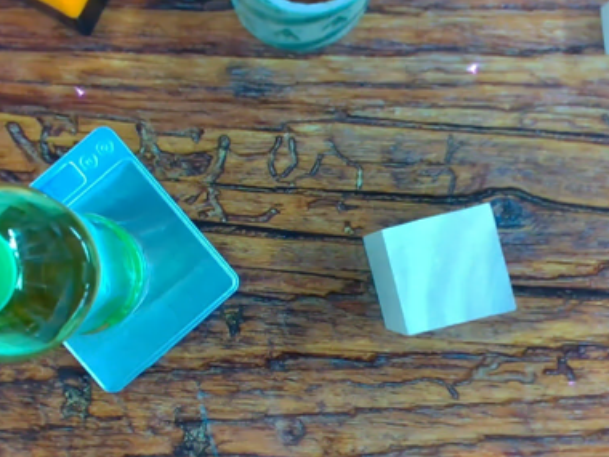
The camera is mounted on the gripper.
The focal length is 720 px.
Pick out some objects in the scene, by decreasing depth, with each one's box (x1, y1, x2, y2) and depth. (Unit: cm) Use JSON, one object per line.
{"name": "silver digital scale", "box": [30, 128, 239, 391], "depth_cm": 42.9}
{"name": "white cube", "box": [364, 204, 516, 335], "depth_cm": 38.0}

